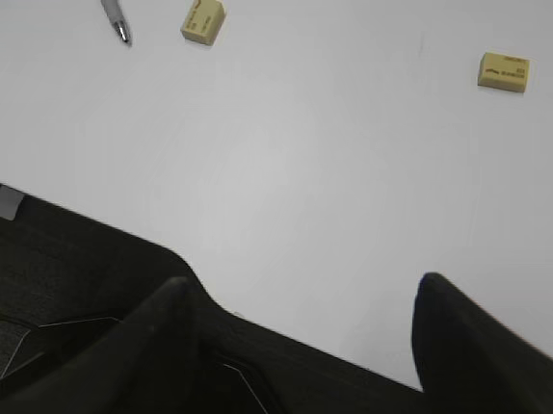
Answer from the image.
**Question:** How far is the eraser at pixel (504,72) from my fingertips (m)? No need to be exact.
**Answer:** Close to 0.29 m.

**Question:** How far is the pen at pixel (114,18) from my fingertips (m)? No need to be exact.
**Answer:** Close to 0.33 m.

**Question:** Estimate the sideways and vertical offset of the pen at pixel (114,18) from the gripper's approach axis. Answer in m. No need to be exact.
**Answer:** You'd move 0.14 m left and 0.06 m up.

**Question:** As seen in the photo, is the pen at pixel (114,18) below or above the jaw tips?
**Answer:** In the photo, the pen at pixel (114,18) is above the jaw tips.

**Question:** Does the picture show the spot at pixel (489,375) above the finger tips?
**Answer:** No.

